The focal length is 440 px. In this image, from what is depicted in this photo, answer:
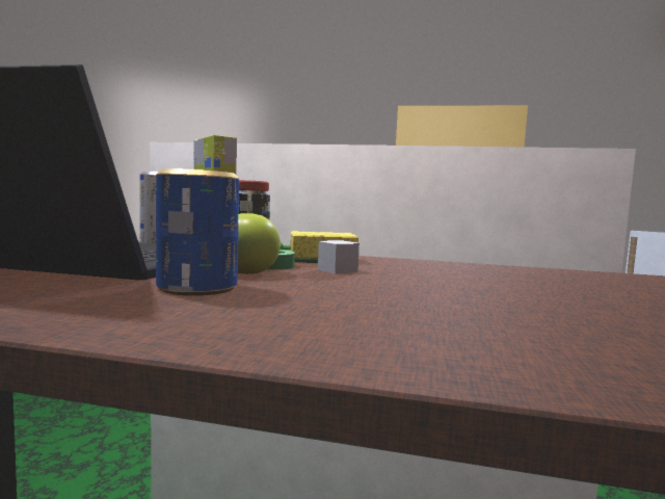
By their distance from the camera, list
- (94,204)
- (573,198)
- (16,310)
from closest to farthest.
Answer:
(16,310) < (94,204) < (573,198)

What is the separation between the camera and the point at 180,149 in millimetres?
1160

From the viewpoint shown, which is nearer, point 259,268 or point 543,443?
point 543,443

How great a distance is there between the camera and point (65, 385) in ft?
0.811

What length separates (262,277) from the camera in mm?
499

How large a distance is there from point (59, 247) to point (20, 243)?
0.047 metres

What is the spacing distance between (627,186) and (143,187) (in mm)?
959

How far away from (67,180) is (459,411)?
0.390m

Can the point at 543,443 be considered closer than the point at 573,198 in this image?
Yes

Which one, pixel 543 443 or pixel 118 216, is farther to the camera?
pixel 118 216

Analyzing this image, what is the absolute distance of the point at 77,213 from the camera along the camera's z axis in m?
0.424

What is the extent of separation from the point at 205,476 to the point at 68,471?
0.589 metres

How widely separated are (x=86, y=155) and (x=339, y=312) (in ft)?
0.852

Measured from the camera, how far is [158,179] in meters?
0.389

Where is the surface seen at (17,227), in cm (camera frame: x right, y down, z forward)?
(-32.0, -2.3, 45.0)

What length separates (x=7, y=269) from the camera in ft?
1.575

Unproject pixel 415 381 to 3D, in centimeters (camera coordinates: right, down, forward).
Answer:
(4.2, 6.6, 22.3)

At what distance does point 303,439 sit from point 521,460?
3.478 ft

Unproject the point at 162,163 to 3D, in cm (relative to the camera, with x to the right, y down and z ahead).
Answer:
(-45.1, -22.7, 117.5)

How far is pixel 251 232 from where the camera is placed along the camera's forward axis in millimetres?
481

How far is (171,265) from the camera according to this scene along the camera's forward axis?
0.386 metres

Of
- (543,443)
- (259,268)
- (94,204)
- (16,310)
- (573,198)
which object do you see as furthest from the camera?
(573,198)

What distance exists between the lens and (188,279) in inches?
15.17
